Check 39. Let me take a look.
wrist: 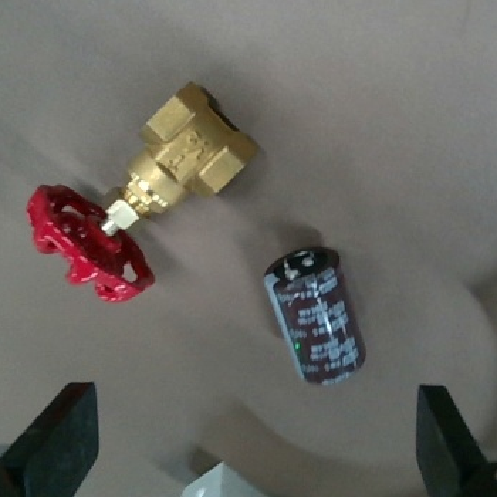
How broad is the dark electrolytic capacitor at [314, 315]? About 2.8 cm.
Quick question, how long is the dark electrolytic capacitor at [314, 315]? About 5.3 cm.
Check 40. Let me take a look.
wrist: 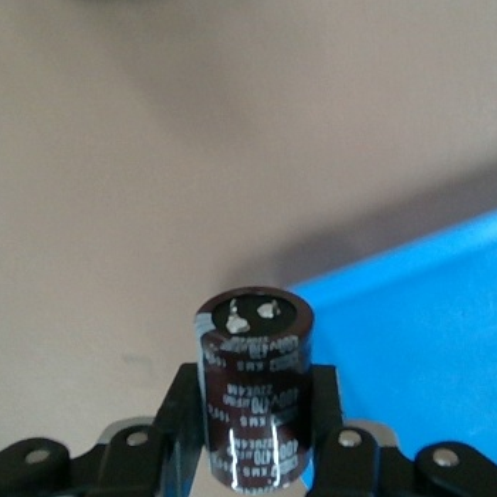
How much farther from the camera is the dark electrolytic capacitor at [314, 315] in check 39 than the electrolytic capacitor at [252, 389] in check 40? 7.0 cm.
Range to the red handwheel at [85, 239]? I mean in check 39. About 18.6 cm.
